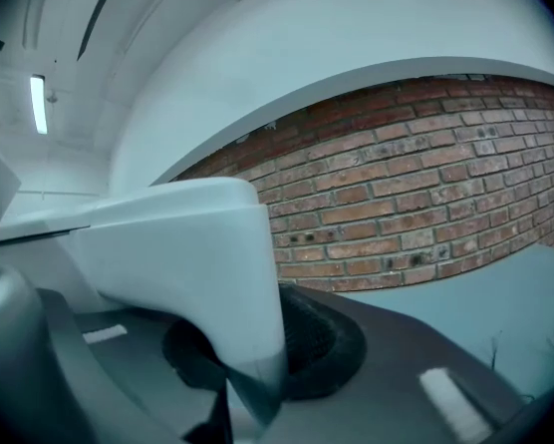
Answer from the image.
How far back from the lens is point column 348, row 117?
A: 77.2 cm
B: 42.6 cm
B
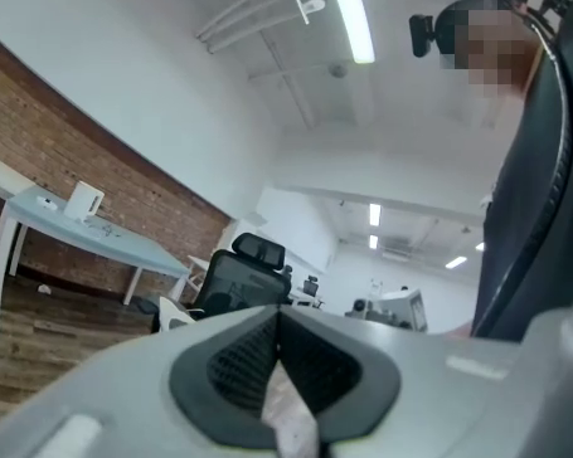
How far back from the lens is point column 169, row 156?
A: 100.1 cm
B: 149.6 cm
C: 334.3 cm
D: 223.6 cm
B
